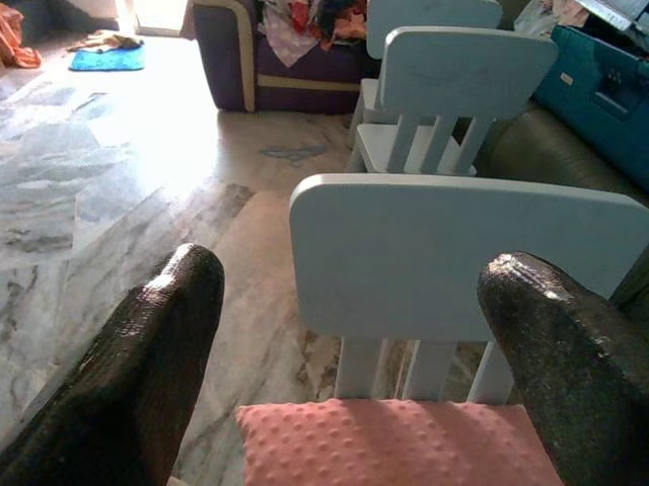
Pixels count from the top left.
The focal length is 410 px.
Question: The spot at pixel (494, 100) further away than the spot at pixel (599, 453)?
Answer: Yep.

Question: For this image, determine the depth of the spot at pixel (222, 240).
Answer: Depth: 125.0 centimetres.

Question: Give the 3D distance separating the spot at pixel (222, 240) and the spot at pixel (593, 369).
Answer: Roughly 124.1 centimetres.

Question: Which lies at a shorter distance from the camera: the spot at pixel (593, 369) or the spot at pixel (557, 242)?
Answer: The spot at pixel (593, 369) is nearer.

